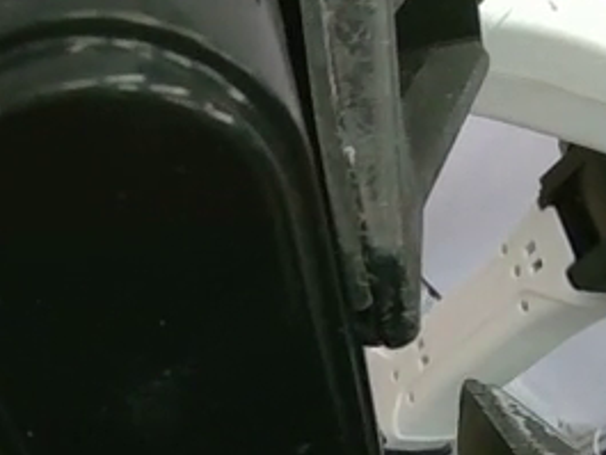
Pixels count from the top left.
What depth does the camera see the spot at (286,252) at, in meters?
0.062 m.

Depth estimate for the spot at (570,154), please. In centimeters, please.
47.7 cm.

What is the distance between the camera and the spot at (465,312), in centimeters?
55.3 cm.

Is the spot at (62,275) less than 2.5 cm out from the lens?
No.

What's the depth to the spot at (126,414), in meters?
0.070 m.

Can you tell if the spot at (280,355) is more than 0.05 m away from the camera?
Yes.

